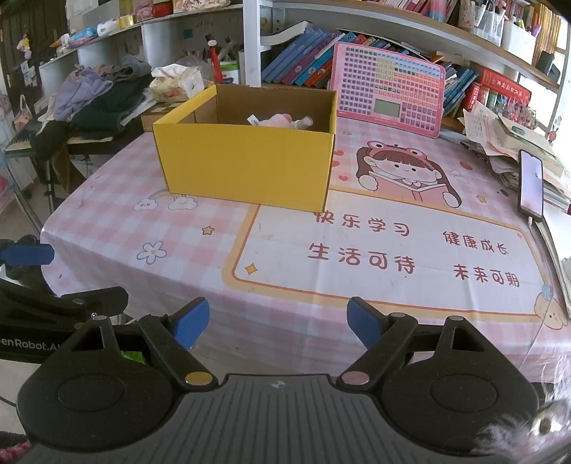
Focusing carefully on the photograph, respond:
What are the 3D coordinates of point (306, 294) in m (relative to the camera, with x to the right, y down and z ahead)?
(0.032, 0.061, 0.278)

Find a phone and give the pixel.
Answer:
[531,184]

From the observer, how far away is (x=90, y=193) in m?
0.41

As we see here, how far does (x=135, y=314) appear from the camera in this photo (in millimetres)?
370

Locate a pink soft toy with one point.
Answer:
(277, 120)

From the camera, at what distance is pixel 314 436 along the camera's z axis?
39mm

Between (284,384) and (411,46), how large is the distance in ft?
2.82

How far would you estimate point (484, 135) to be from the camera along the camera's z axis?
0.48m

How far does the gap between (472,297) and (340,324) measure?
0.19 m

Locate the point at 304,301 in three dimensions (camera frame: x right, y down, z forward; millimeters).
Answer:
(30, 67, 272)

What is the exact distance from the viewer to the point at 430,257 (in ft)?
1.03

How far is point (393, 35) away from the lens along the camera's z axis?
0.62 meters

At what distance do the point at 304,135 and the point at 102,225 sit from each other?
320 mm

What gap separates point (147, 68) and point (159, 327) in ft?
2.81

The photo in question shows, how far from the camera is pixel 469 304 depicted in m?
0.26

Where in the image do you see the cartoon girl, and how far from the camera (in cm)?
(403, 171), 46.2 cm

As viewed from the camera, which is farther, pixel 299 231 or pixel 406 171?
pixel 406 171

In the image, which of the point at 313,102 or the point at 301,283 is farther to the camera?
the point at 313,102

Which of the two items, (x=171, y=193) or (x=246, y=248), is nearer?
(x=246, y=248)

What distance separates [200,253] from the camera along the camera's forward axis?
0.31 metres
